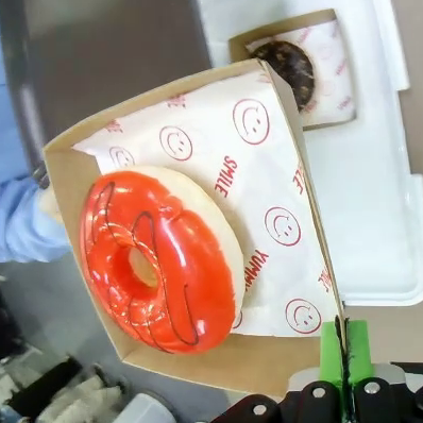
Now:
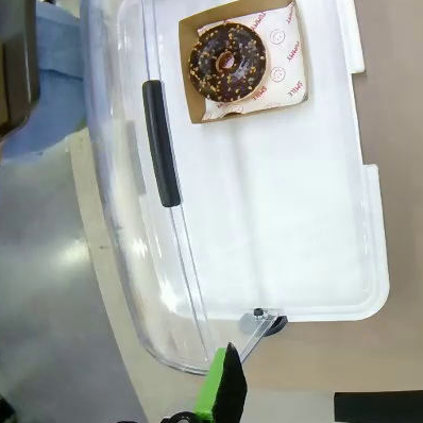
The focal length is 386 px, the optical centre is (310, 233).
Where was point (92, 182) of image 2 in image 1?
hidden
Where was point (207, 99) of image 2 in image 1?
hidden
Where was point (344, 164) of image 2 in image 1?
[393, 172]
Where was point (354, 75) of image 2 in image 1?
[400, 92]
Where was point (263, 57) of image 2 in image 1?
[312, 76]
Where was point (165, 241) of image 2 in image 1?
hidden
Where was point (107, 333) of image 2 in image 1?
hidden
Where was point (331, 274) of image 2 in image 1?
[382, 266]
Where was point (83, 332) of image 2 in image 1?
hidden
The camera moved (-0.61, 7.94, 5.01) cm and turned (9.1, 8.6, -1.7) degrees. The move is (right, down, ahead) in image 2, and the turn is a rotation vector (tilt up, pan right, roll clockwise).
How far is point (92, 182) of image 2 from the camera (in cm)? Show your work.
Same point in image 1: hidden, so can't triangulate
Estimated depth ~ 154.8 cm
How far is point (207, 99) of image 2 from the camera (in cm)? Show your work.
Same point in image 1: hidden, so can't triangulate
Estimated depth ~ 40.9 cm
